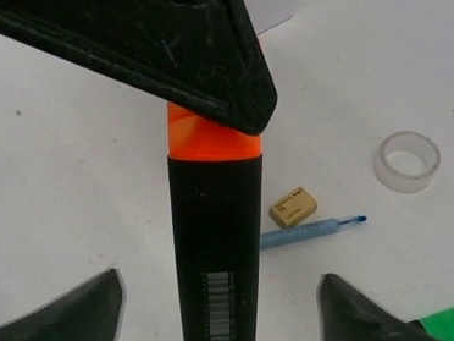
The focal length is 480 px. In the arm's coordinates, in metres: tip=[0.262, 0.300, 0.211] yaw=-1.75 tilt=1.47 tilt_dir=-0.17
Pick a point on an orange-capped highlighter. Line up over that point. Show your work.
Orange-capped highlighter: pixel (212, 158)
Spot straight below the gripper: (219, 285)
Error right in the picture ~ 0.000 m
Error up in the picture ~ 0.014 m
Picture right, in the arm's axes = (cos(yaw), sin(yaw)) = (cos(-1.75), sin(-1.75)) = (-0.178, -0.984)
Picture up, in the arm's axes = (-sin(yaw), cos(yaw)) = (0.984, -0.178)
Move = error right * picture right + error up * picture up = 0.000 * (-0.178, -0.984) + 0.014 * (0.984, -0.178) = (0.014, -0.002) m
New position = tip + move = (0.262, 0.300) + (0.014, -0.002) = (0.276, 0.298) m
Distance to move = sqrt(0.014**2 + (-0.002)**2) = 0.014 m
Lined up before the move (within 0.02 m)? 0.014 < 0.02, so yes
